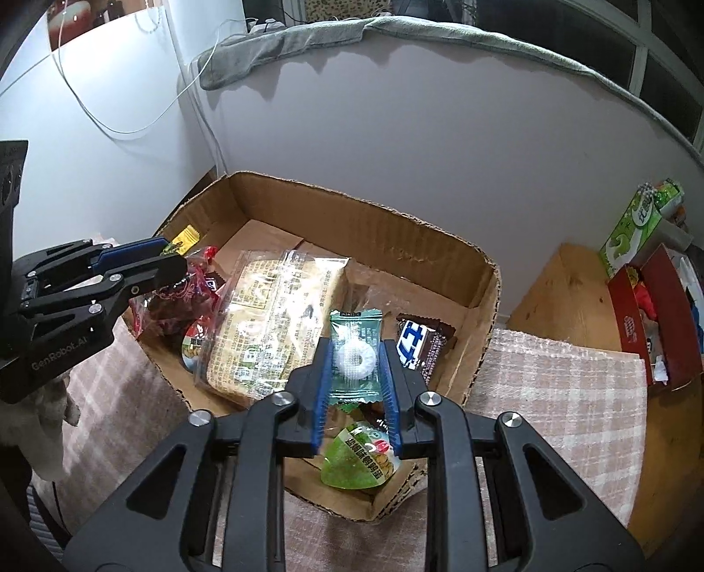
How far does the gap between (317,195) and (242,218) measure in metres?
0.112

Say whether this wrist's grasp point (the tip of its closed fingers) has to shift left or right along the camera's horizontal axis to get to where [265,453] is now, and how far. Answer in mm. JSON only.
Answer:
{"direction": "left", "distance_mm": 23}

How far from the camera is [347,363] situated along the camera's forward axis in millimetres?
116

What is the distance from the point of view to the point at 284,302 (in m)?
0.172

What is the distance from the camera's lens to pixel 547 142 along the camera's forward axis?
0.380m

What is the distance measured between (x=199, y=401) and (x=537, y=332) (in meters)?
0.787

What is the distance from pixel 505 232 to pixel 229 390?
2.168ft

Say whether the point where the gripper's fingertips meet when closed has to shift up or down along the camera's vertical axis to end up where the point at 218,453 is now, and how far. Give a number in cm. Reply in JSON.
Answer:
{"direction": "down", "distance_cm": 1.6}

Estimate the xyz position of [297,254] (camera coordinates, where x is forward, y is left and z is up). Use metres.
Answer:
(0.185, 0.039, 0.016)

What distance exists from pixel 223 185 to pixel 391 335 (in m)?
0.211

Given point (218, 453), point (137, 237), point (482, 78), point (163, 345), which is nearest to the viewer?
point (218, 453)

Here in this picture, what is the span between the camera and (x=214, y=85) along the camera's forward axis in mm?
446

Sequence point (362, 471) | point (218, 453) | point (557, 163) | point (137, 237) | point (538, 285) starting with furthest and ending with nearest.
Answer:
point (538, 285), point (137, 237), point (557, 163), point (362, 471), point (218, 453)

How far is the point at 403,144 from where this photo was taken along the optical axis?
1.630 ft

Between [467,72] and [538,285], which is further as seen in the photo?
[538,285]

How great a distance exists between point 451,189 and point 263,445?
0.594 metres

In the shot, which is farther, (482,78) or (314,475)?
(482,78)

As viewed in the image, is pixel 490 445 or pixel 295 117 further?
pixel 295 117

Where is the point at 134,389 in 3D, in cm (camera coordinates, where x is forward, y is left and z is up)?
(17.5, 20.4, -10.4)

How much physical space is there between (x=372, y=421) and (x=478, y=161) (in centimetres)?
51.9

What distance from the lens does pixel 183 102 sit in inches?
18.16

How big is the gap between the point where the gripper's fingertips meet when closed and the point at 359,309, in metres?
0.077

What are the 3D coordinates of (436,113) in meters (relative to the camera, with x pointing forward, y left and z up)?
(0.423, -0.156, 0.306)

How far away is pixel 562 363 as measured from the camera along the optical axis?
0.535 feet

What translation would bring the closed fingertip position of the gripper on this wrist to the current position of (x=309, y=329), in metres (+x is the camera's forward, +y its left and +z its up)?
(0.032, 0.027, 0.005)

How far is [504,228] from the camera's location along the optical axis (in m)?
0.581

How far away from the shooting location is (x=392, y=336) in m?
0.188
